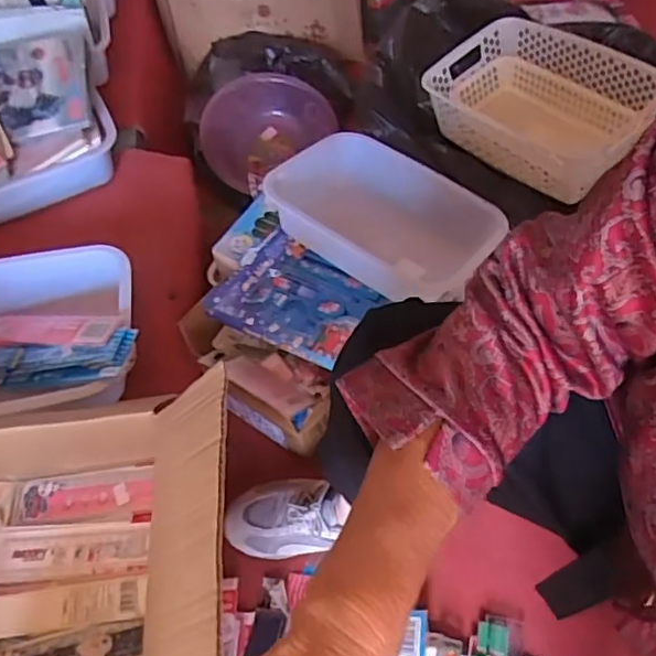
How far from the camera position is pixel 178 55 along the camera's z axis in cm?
130.6

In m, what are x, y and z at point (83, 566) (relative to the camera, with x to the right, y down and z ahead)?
(-0.230, 0.226, 0.587)

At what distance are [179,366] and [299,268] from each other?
226mm

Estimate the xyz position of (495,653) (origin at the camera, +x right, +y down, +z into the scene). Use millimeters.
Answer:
(188, 365, 663)

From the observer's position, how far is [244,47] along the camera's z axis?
4.063 feet

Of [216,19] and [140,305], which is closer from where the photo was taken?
[140,305]

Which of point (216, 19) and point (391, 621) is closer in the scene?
point (391, 621)

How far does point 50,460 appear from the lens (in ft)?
2.03

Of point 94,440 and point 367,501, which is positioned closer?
point 367,501

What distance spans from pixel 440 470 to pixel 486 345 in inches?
2.77

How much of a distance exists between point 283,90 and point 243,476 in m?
0.71

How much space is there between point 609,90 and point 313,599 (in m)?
0.85

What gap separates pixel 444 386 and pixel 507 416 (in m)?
0.04

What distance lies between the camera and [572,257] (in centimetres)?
26.9

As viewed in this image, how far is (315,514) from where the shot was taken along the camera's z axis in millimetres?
698

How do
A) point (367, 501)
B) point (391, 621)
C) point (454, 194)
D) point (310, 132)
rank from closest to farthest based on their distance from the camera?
point (391, 621) → point (367, 501) → point (454, 194) → point (310, 132)

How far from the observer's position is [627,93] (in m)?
0.82

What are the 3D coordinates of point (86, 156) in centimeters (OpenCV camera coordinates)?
(-33.2, -23.7, 87.5)

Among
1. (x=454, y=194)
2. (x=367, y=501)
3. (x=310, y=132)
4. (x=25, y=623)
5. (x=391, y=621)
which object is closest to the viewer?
(x=391, y=621)

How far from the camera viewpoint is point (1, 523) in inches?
24.50

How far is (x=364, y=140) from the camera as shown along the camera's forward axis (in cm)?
87.0

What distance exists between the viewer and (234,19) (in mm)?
1207

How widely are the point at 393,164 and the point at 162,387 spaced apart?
17.60 inches
